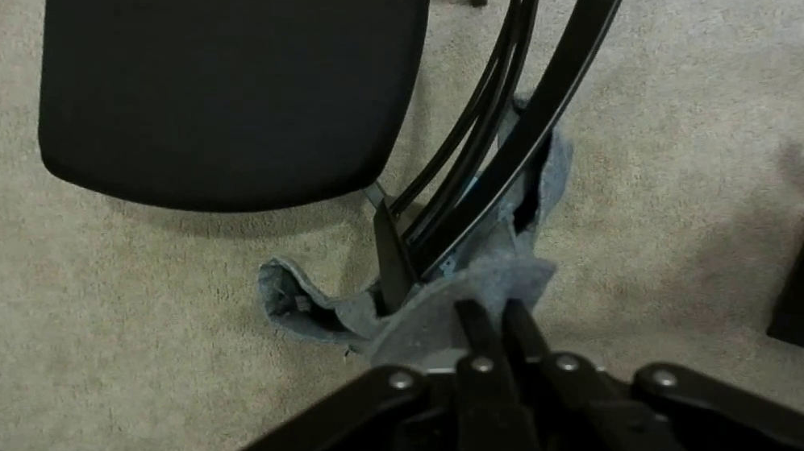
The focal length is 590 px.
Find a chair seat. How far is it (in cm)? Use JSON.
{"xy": [225, 100], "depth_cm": 65.5}
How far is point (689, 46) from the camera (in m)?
1.015
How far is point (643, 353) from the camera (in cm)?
110.3
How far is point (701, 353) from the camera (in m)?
1.089
